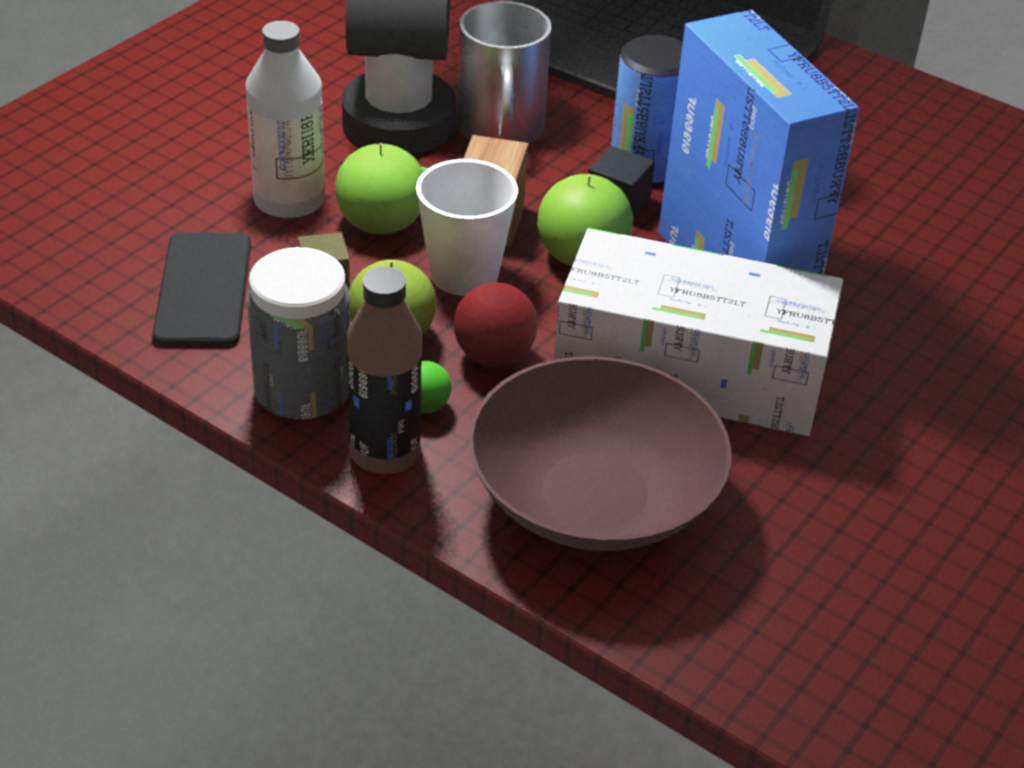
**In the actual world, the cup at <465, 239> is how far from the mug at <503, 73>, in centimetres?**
22

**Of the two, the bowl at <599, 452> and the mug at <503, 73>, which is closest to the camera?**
bowl

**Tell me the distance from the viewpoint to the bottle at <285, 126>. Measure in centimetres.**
143

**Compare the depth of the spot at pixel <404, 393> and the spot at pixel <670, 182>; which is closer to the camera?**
spot at pixel <404, 393>

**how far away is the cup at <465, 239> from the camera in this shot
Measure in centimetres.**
137

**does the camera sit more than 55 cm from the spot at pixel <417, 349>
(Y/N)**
Y

